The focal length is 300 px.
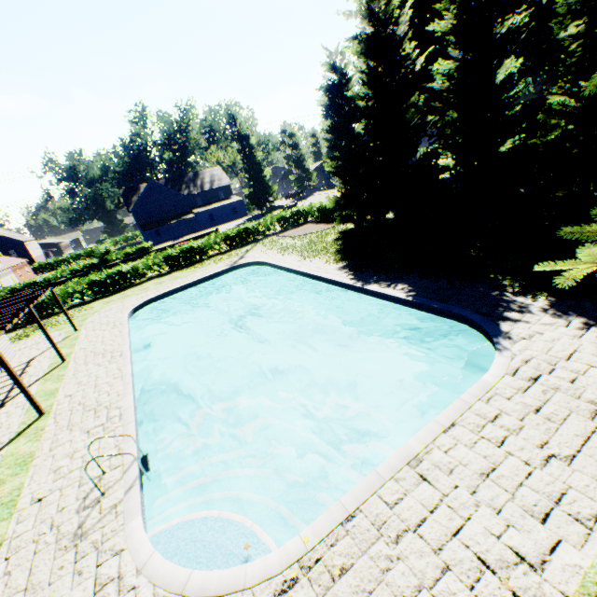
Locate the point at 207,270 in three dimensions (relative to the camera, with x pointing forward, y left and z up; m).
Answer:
(24.78, 7.55, 2.36)

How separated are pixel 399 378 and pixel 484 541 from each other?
6.47 m

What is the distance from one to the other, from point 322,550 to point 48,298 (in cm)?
2895

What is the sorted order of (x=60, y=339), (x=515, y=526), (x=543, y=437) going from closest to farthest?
(x=515, y=526)
(x=543, y=437)
(x=60, y=339)

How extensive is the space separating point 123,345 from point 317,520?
1273cm

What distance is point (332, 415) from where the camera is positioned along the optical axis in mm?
9805

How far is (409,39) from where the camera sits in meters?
29.4

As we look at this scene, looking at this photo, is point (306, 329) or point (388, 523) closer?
point (388, 523)

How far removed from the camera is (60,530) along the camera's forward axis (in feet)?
19.9

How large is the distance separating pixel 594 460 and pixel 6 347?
2400 centimetres

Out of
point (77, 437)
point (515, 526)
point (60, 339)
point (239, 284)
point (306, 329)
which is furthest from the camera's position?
point (239, 284)

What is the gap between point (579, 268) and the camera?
3436 millimetres

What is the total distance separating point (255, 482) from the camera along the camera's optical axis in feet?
22.4

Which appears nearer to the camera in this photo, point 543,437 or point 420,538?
point 420,538

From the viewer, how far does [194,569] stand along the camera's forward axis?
15.6 ft

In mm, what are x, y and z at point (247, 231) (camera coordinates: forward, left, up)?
(31312, 5333, 6996)

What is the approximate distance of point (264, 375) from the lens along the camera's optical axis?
13258 mm

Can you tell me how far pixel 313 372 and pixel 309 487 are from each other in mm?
6065

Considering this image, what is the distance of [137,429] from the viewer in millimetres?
8773

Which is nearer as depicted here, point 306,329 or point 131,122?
point 306,329

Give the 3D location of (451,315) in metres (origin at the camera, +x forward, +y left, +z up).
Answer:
(9.83, -5.02, -0.57)

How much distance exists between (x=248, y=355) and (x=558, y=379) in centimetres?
1225

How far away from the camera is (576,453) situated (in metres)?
4.90
